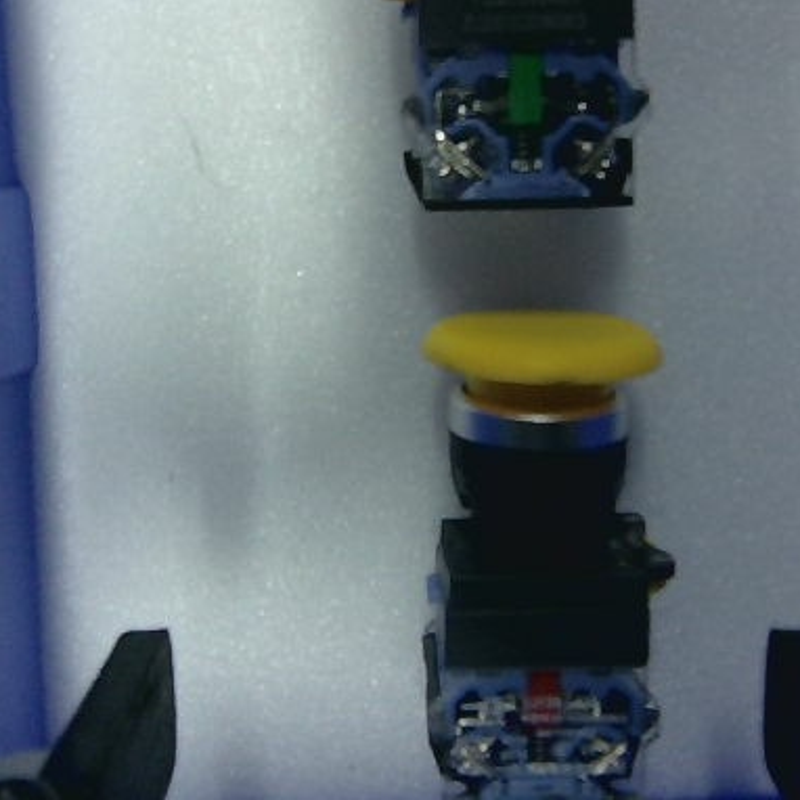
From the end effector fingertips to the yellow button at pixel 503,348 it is 2.0 inches.
